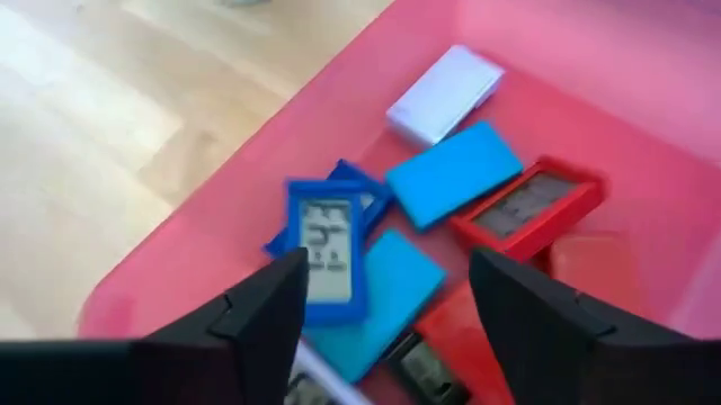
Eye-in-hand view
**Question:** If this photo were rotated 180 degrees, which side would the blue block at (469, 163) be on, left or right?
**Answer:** left

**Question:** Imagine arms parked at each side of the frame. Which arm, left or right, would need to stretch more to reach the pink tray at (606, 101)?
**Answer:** left

